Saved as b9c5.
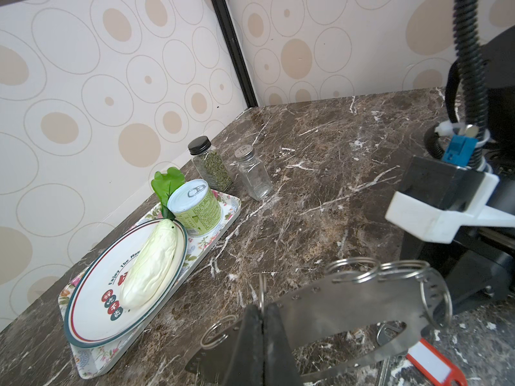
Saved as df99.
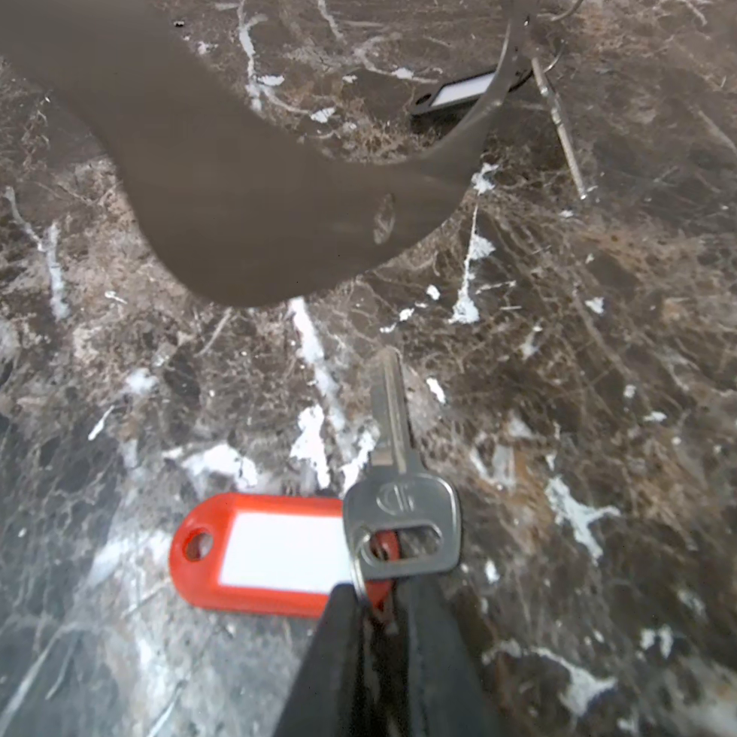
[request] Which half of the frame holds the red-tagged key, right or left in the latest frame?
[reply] left
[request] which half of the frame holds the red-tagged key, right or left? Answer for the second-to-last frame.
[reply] right
